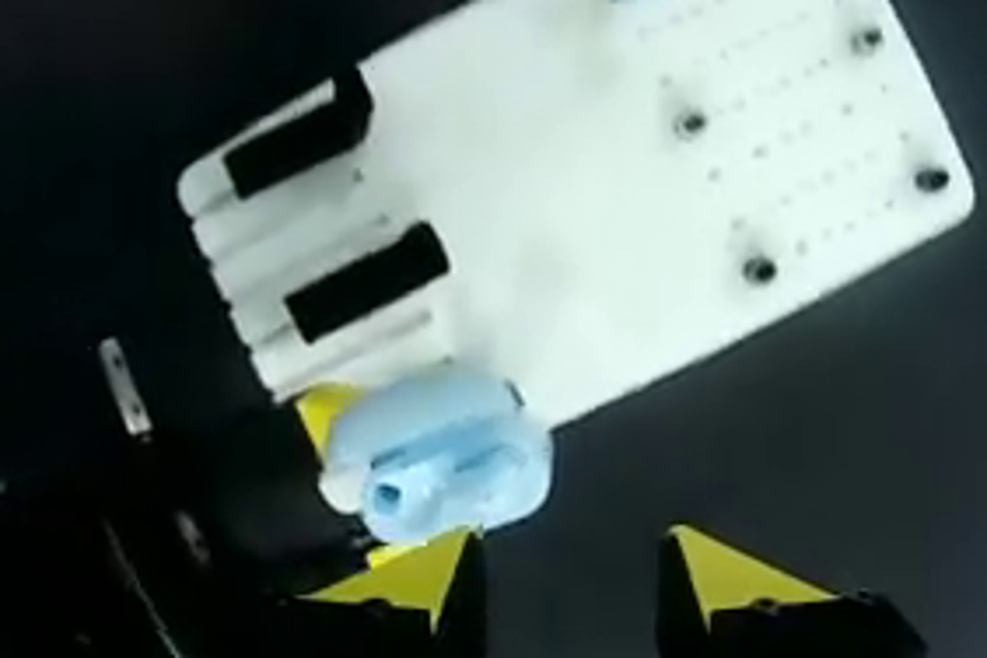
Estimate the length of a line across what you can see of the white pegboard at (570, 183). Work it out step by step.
True size: about 16.3 cm
Endpoints: (480, 1), (667, 376)
Size in the image = sqrt((667 - 480)^2 + (376 - 1)^2) = 419 px
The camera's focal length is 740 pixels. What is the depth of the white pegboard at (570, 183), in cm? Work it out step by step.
Distance = focal length * true size / size in the image = 740 * 16.3 / 419 = 28.8 cm
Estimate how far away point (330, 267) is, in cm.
27.9
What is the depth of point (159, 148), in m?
0.280
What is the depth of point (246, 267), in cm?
27.9
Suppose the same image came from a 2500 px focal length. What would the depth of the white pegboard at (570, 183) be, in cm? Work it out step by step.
Distance = focal length * true size / size in the image = 2500 * 16.3 / 419 = 97.3 cm
